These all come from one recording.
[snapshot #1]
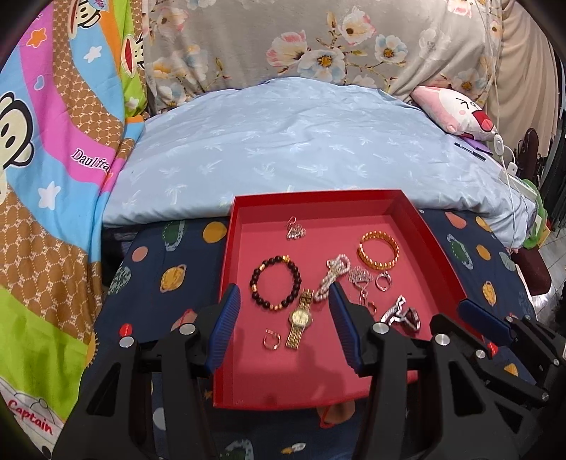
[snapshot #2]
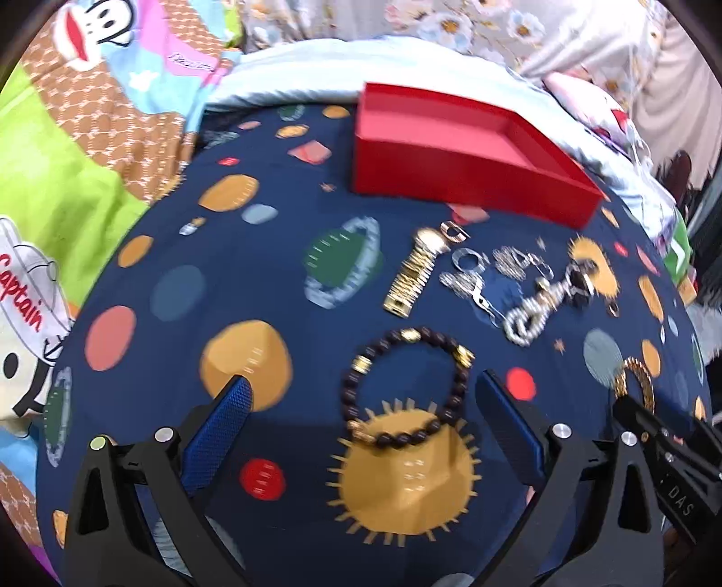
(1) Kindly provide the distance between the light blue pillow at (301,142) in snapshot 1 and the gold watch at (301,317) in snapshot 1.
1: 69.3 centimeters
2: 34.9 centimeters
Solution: 2: 34.9 centimeters
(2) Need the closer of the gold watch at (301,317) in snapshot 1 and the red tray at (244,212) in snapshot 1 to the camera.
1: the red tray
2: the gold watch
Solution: 2: the gold watch
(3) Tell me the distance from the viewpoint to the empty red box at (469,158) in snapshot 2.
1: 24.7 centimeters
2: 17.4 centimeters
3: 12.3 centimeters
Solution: 2: 17.4 centimeters
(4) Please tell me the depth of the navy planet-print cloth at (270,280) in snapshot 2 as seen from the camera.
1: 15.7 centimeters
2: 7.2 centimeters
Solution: 1: 15.7 centimeters
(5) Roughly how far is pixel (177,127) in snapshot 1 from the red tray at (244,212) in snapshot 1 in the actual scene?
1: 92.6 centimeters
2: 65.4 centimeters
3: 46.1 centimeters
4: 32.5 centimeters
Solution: 3: 46.1 centimeters
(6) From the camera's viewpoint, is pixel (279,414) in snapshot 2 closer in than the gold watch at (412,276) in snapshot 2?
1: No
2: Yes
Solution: 2: Yes
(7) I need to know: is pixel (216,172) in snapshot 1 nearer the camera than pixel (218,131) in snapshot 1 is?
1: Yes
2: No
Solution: 1: Yes
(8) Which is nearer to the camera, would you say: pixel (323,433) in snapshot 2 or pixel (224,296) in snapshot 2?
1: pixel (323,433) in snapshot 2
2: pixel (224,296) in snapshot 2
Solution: 1: pixel (323,433) in snapshot 2
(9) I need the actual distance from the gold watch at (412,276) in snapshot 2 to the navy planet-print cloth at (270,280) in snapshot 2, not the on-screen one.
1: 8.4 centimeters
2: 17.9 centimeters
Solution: 1: 8.4 centimeters
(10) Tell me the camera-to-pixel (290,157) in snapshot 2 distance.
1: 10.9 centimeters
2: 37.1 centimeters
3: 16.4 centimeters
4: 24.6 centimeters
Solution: 4: 24.6 centimeters
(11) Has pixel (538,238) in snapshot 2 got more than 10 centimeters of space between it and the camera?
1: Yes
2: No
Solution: 1: Yes
